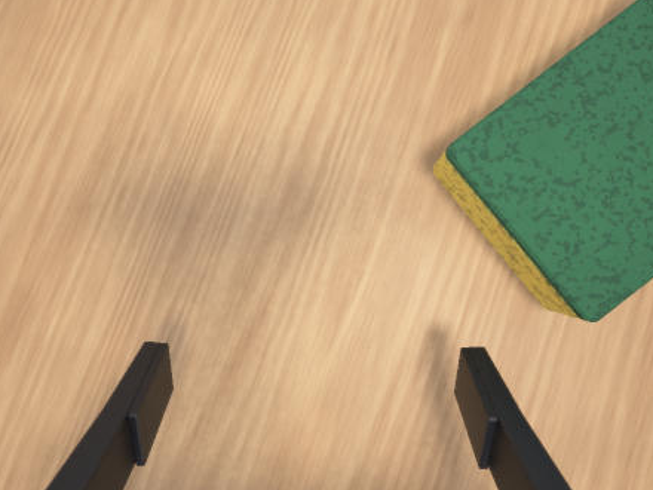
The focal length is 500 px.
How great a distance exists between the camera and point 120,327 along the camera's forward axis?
0.638 ft

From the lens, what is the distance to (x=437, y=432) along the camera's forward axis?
18.4 centimetres

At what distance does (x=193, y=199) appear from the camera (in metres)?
0.19

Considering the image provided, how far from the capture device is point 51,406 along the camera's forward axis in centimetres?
19.6

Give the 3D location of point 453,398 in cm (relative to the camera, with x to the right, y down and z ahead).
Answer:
(4.5, 5.3, 18.4)

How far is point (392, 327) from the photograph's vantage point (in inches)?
7.34

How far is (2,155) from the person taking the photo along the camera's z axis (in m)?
0.20

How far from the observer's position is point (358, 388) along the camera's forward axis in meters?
0.19

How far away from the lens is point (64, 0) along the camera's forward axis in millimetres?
200
